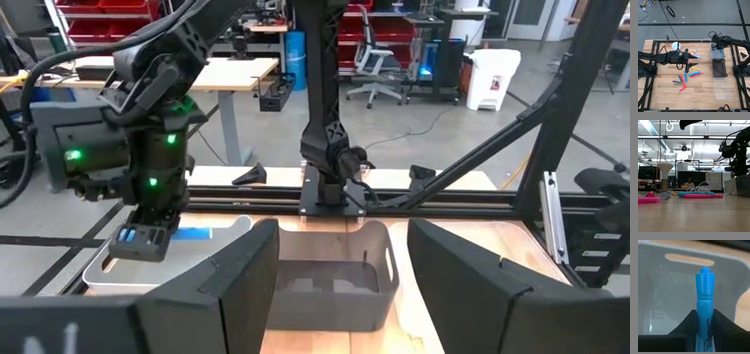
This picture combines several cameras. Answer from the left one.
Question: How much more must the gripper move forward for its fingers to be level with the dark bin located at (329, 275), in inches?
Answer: 12.3 inches.

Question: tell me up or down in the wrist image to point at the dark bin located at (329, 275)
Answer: Down.

